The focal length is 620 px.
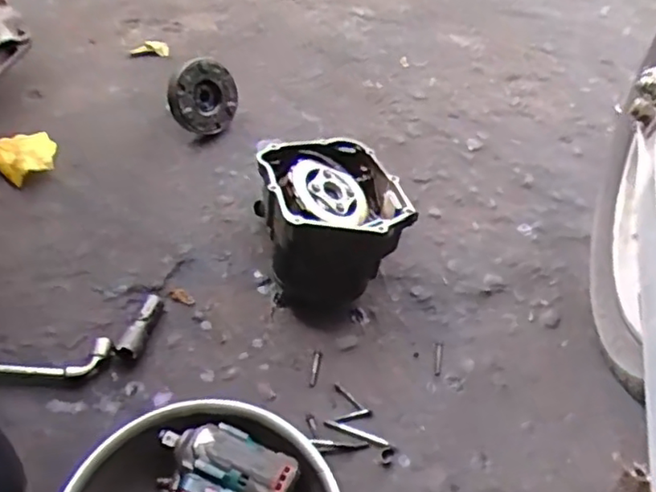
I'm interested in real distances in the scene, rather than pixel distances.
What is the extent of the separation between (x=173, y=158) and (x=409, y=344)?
0.426 m

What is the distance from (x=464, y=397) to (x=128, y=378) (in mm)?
397

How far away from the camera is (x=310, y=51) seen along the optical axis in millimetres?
1086

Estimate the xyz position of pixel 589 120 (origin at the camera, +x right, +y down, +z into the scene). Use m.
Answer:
(0.445, -0.214, 1.057)

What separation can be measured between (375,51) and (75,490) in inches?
33.12

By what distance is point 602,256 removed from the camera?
2.642ft

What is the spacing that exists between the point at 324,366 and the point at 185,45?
62.9 cm

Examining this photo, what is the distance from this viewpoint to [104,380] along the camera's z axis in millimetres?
714

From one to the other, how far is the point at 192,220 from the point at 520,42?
0.731m

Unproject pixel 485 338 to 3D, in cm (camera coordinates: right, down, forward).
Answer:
(20.4, 12.0, 80.8)

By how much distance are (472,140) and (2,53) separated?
28.20 inches

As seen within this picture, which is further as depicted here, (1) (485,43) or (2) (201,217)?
(1) (485,43)

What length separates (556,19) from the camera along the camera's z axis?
4.123ft

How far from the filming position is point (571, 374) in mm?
787

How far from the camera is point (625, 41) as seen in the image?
1229mm

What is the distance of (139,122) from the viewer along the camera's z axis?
0.960 metres

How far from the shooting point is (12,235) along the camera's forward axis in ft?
2.671

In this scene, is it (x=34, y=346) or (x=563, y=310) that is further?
(x=563, y=310)

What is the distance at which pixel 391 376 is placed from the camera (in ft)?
2.468

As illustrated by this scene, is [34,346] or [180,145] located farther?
[180,145]

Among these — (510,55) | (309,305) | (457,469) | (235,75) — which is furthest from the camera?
(510,55)

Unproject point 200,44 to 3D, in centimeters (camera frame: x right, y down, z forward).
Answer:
(-21.9, -34.5, 106.6)

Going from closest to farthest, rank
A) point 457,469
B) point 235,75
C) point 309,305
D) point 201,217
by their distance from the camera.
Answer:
point 457,469
point 309,305
point 201,217
point 235,75
